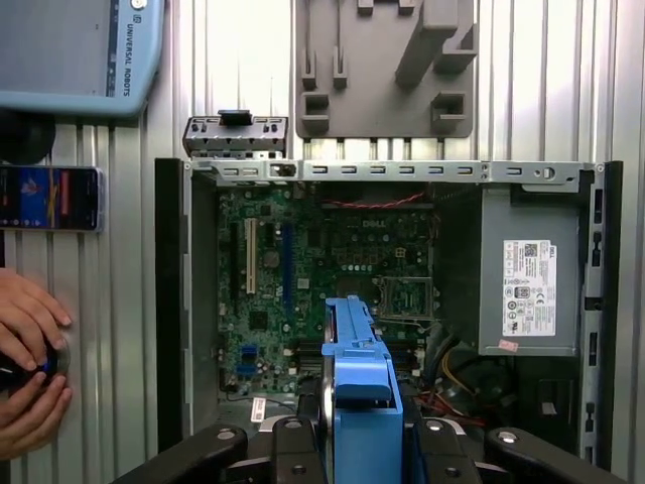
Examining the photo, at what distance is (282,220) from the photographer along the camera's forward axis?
46.0 cm

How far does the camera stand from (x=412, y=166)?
302 mm

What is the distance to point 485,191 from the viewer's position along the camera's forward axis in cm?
31.6

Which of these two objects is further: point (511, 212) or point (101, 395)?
point (101, 395)

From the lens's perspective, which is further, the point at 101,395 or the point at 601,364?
the point at 101,395

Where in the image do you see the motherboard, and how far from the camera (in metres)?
[292, 283], 0.462 metres

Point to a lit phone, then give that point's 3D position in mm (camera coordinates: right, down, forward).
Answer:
(49,198), at (-326, -58, 472)

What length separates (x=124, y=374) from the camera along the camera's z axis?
494 mm

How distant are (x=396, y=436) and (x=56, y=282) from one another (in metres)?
0.507

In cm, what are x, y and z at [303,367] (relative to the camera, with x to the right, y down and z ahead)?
(-2.1, 13.9, 46.0)

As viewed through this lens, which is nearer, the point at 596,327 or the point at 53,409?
the point at 596,327

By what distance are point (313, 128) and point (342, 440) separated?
1.287 ft

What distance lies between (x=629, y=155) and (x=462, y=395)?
346mm

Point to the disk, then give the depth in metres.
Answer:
(359, 369), 0.128 metres

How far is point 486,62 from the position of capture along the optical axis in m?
0.469

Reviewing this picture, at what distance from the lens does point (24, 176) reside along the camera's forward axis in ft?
1.547

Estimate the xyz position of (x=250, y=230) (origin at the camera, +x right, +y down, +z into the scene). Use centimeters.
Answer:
(-8.1, -1.9, 44.8)

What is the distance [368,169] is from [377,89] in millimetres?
208

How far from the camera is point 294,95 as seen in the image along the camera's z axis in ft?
1.546

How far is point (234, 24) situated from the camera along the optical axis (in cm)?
47.4
